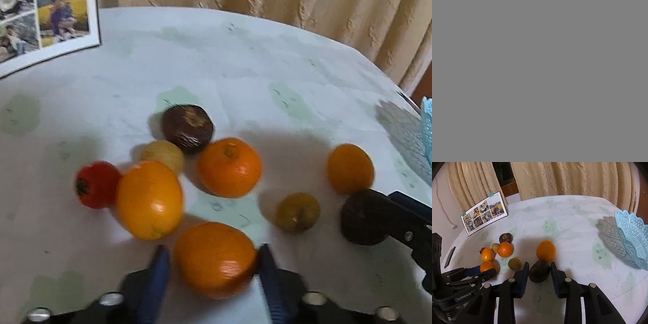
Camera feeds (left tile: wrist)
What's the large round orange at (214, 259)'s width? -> Around 3.8 cm
